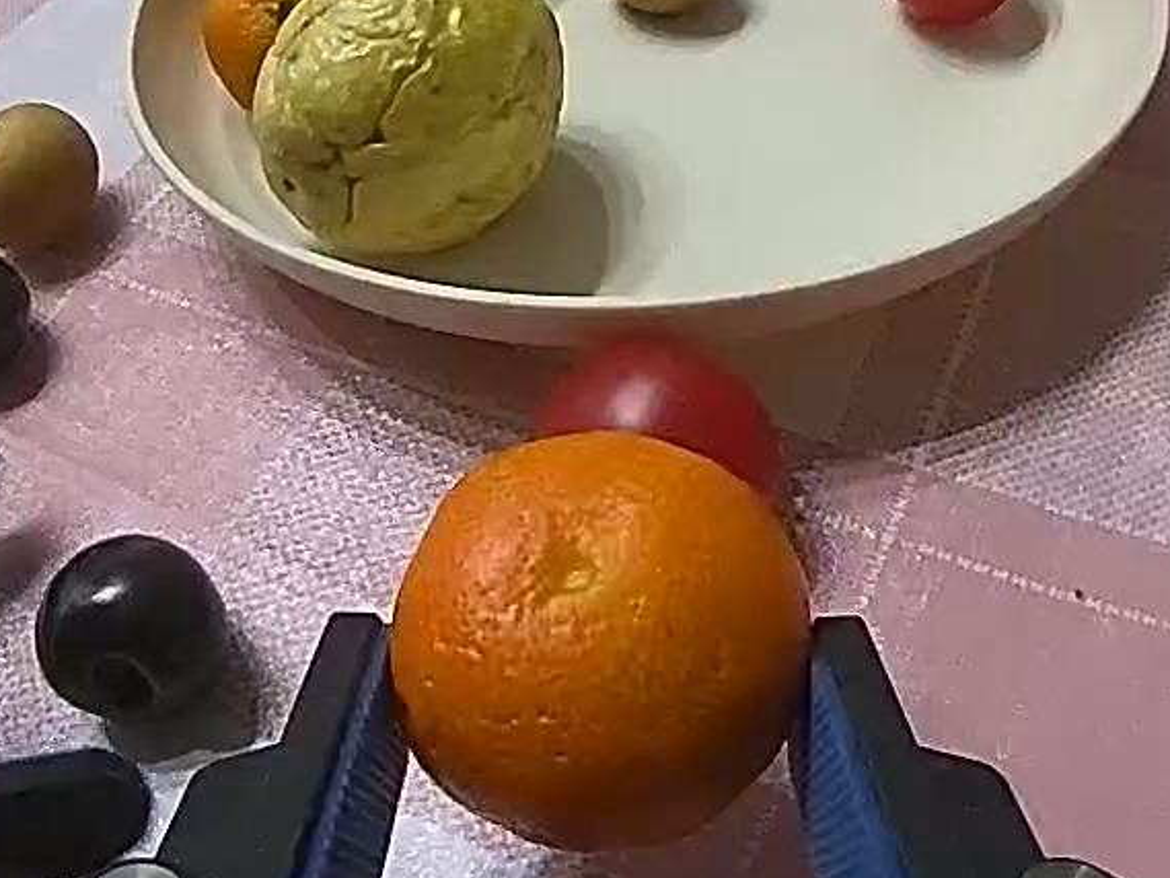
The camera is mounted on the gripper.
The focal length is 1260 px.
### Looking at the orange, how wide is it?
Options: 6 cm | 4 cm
4 cm

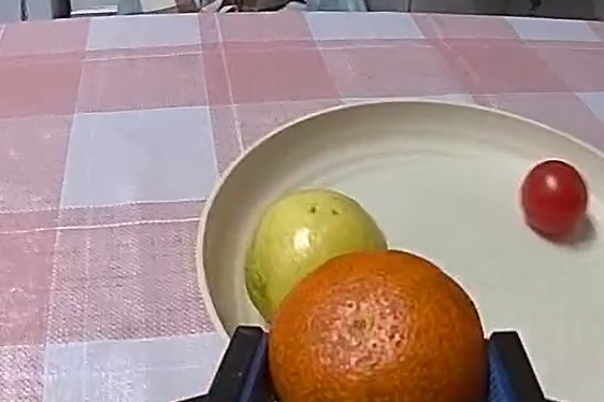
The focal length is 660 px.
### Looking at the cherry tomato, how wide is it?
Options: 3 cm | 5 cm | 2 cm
3 cm

